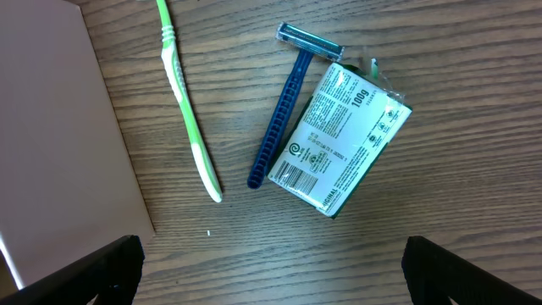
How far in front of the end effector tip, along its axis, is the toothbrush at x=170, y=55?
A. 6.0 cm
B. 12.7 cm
B
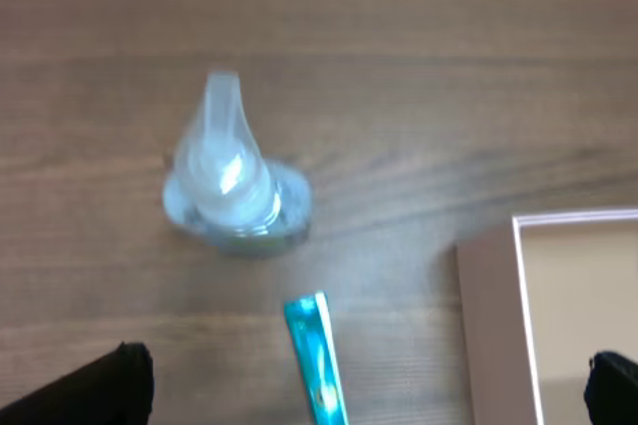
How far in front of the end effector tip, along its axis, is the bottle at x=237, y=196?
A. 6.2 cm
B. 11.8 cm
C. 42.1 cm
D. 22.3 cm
B
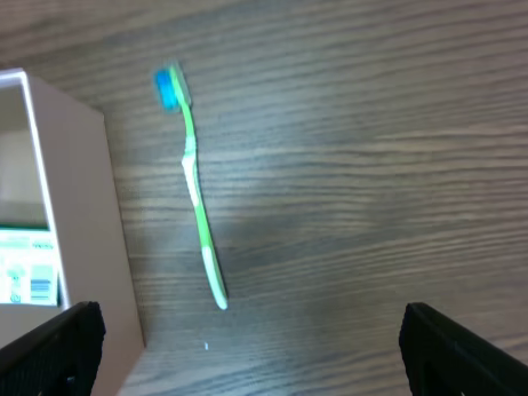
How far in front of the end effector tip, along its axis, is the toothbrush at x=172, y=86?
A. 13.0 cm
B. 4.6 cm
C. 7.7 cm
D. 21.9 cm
D
